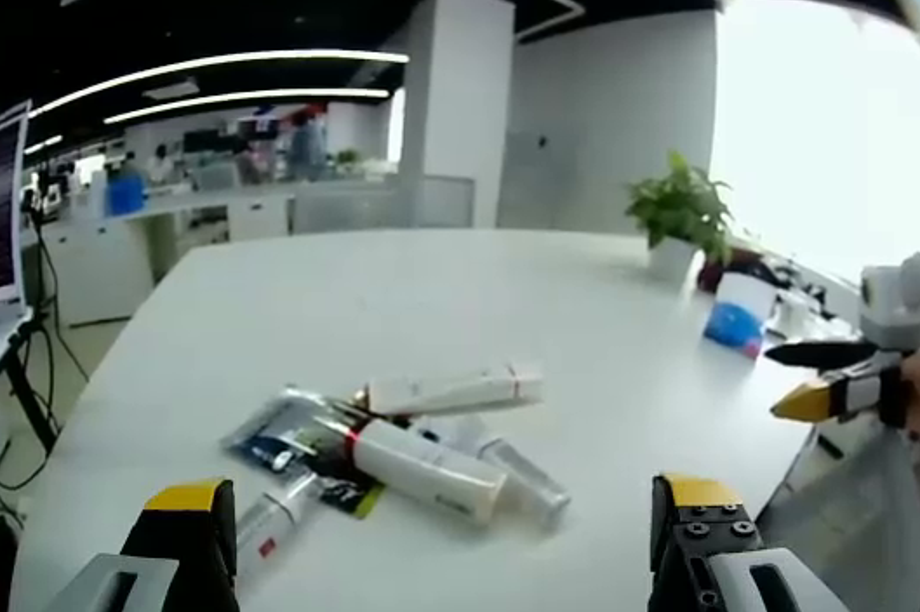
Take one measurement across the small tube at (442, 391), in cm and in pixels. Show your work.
Physical span ≈ 19.9 cm
Edge pixels: (360, 401), (542, 379)
Span in pixels = sqrt((542 - 360)^2 + (401 - 379)^2) = 183 px
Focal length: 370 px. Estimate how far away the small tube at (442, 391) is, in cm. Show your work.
Distance from the camera = focal length * physical span / span in pixels = 370 * 19.9 / 183 = 40.2 cm
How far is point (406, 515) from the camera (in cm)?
25.8
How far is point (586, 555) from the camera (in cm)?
22.0
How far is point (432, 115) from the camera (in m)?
2.428
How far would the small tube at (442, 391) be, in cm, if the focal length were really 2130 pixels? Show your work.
Distance from the camera = focal length * physical span / span in pixels = 2130 * 19.9 / 183 = 231.6 cm
